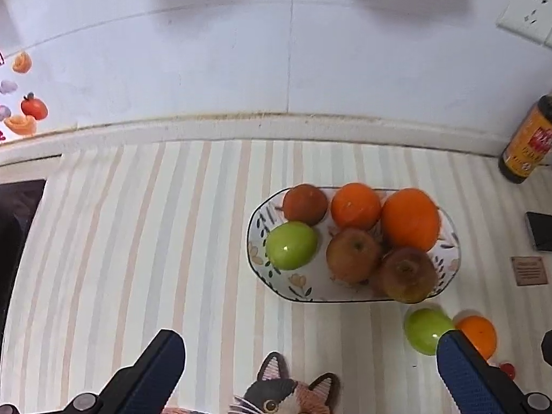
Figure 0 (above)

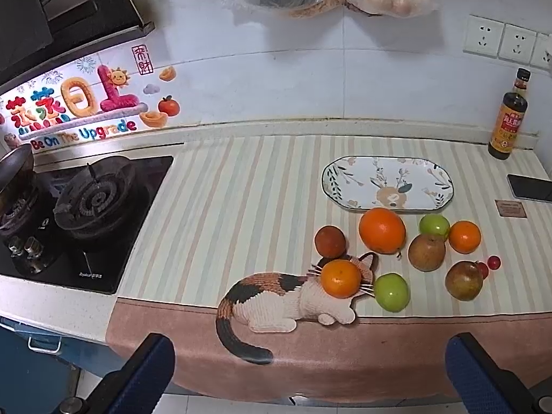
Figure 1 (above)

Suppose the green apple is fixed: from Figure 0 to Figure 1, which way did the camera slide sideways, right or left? Left
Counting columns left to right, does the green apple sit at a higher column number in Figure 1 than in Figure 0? Yes
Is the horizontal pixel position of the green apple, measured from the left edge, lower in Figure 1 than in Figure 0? No
